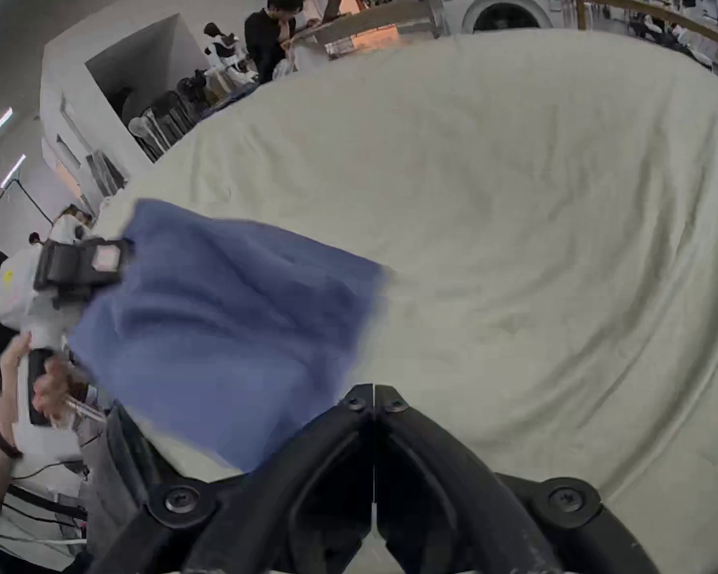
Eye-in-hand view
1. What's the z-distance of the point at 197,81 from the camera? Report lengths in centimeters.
About 318.1cm.
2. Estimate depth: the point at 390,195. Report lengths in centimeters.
Close to 23.5cm.
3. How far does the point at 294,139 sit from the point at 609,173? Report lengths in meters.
Looks like 0.414m.
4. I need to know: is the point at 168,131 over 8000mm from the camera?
No.
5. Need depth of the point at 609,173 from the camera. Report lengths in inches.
The depth is 6.1in.
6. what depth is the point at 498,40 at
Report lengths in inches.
Close to 17.6in.
